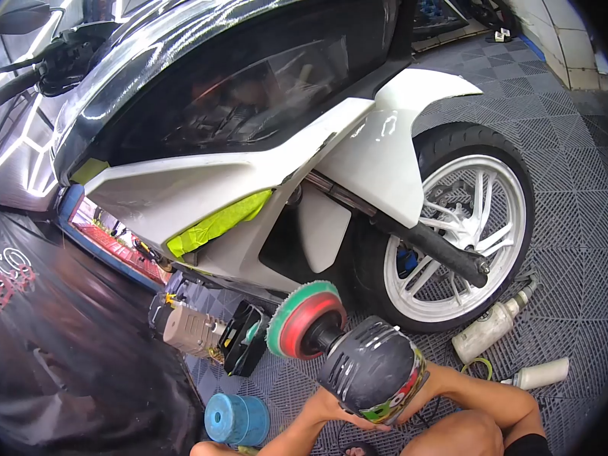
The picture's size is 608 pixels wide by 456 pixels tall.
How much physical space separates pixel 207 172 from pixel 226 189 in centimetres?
1.8

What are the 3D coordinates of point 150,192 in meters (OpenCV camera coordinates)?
(-0.127, -0.029, 0.162)

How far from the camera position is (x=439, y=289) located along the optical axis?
606 mm

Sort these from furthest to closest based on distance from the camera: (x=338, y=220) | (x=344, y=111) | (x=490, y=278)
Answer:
(x=490, y=278) > (x=338, y=220) > (x=344, y=111)

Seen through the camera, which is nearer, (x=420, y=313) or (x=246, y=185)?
(x=246, y=185)

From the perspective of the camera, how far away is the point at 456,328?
51.0 cm

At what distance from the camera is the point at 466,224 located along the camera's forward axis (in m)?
0.40

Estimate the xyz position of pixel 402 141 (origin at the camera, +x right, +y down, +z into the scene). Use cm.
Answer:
(12.1, -10.3, 25.1)

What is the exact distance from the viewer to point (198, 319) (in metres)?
1.12

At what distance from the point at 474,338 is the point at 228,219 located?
0.56m

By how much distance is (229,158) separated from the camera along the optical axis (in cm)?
13.6

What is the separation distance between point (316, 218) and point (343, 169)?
0.10 metres

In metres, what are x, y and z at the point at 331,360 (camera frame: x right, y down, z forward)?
(0.021, 0.094, 0.146)

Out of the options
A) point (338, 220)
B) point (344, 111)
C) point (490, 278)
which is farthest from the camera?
point (490, 278)

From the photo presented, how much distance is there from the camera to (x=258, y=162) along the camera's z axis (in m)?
0.14

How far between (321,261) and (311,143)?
0.846 ft

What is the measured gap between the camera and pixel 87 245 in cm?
201.1

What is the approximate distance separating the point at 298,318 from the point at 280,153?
128 mm

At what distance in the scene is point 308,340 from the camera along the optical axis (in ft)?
0.61

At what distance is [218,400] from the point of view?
68.7 centimetres

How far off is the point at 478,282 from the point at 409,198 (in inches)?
10.11

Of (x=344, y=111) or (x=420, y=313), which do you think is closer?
(x=344, y=111)

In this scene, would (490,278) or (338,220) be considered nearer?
(338,220)
